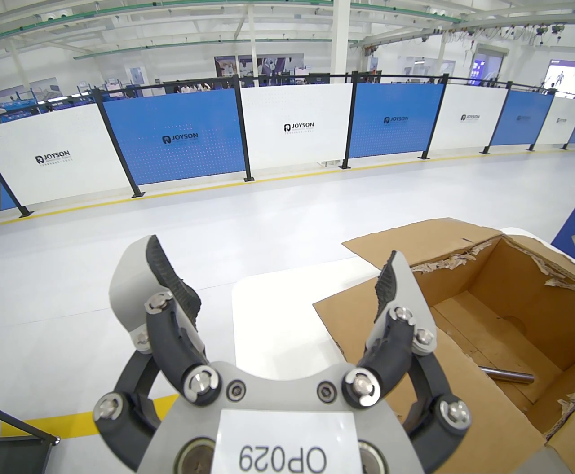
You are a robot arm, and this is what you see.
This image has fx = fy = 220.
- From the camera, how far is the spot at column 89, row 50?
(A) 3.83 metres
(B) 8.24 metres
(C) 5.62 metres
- C
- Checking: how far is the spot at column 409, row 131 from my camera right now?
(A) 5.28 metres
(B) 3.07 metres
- B
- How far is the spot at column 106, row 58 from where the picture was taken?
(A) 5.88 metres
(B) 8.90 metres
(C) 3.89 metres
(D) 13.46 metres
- A
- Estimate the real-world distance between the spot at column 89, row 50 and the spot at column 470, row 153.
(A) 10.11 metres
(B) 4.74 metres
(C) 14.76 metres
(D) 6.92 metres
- A
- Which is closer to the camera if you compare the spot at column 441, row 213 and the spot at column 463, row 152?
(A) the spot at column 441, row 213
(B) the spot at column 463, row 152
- A
